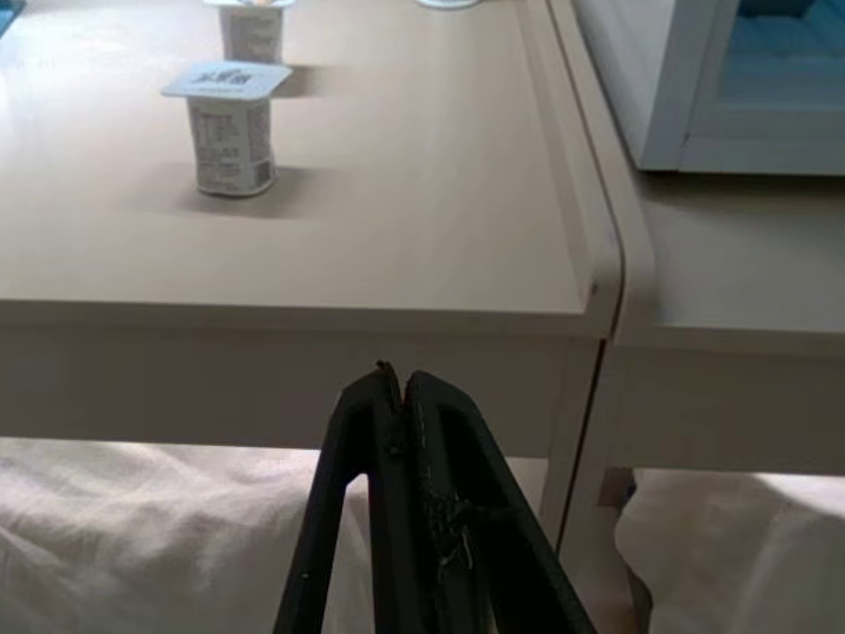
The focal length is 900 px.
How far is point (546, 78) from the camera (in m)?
0.578
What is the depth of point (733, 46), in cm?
53.2
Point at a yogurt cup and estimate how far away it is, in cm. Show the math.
Pixel: (229, 89)
Edge pixels: (217, 194), (228, 61)
Size in the image = √((228 − 217)² + (194 − 61)²) = 133 px
Real size ≈ 7.4 cm
Distance = focal length × real size ÷ size in the image = 900 × 7.4 ÷ 133 = 50.1 cm
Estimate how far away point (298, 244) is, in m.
0.483
